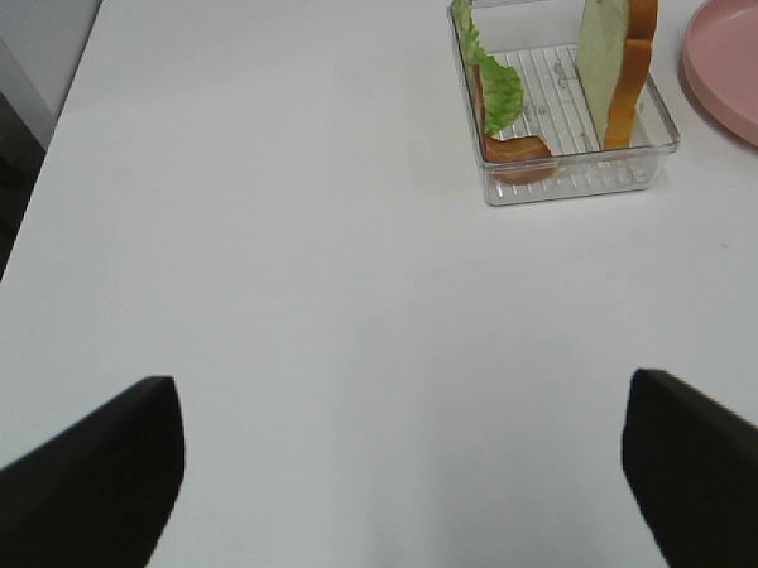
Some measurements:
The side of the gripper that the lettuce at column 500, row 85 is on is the right.
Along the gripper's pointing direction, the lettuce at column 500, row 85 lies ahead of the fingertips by 0.431 meters.
